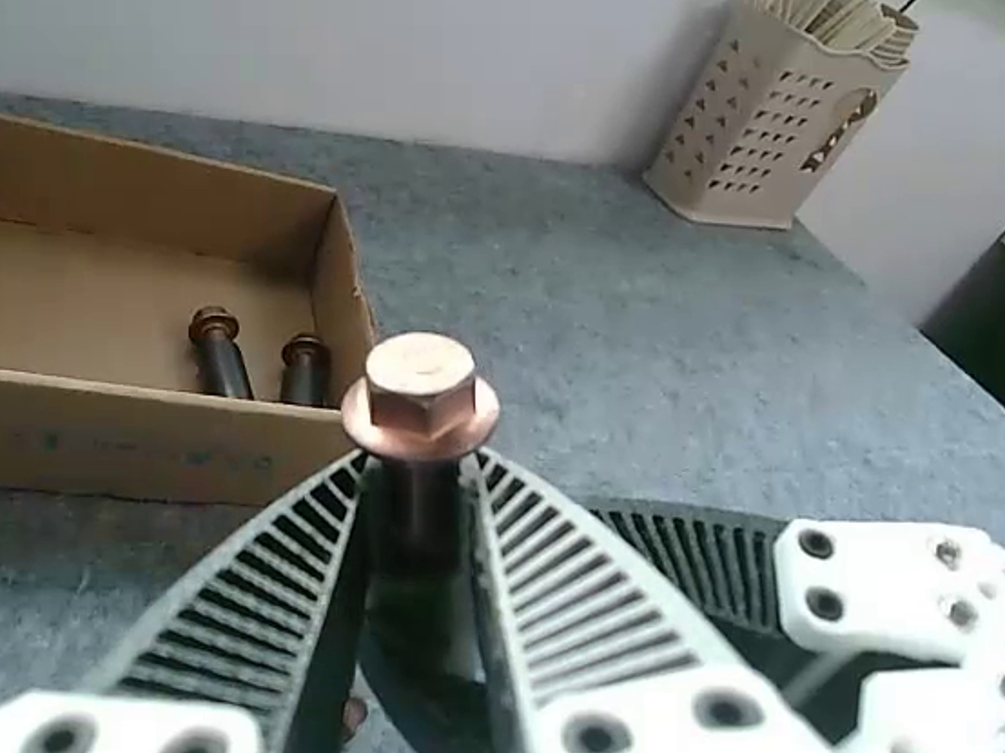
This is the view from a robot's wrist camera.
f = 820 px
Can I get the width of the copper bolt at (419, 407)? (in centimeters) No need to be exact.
about 2 centimeters
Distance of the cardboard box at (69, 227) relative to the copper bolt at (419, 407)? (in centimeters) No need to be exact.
about 32 centimeters
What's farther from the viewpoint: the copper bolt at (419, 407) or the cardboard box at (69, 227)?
the cardboard box
